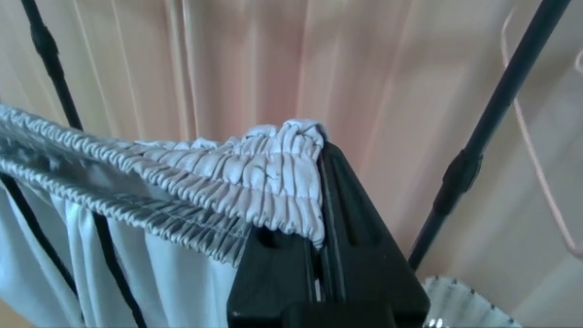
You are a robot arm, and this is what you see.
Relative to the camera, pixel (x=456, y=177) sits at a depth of 0.367 meters.
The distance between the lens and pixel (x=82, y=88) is 0.946 meters.
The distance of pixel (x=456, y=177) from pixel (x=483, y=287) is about 0.666 meters.
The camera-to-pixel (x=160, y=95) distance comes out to 0.818 meters.
